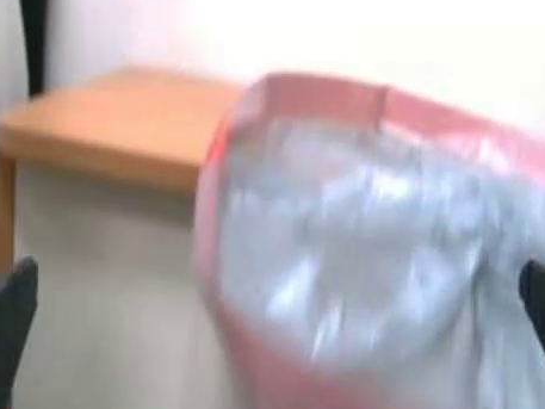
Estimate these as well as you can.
When point (x=153, y=155) and point (x=87, y=61) are compared by camera distance, the farther is point (x=87, y=61).
Measured from the camera, point (x=147, y=166) is 30 centimeters away.
Taking depth into account, point (x=147, y=166) and point (x=49, y=284) are 9 centimeters apart.
